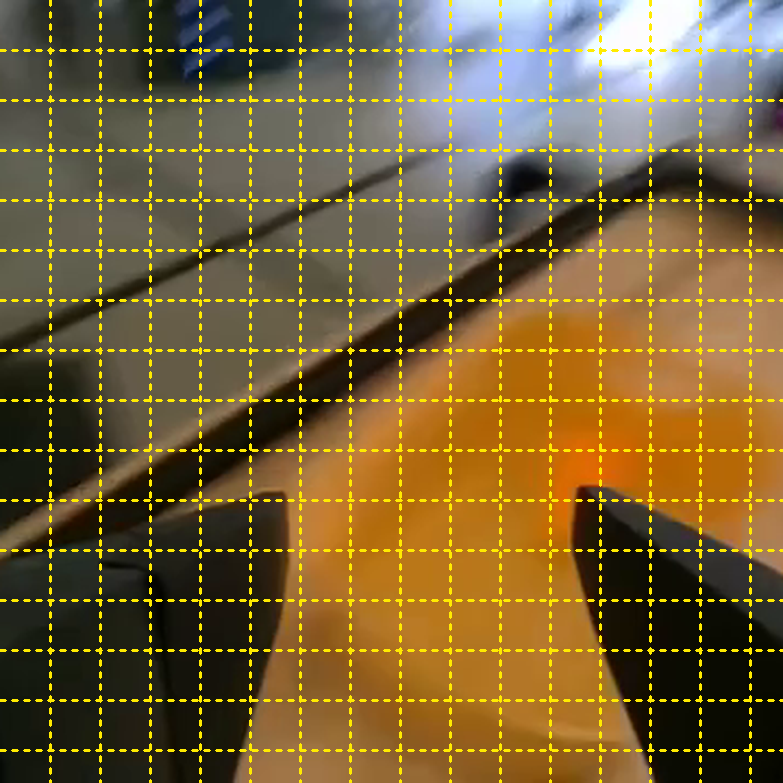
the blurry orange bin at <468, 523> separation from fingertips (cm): 24.6
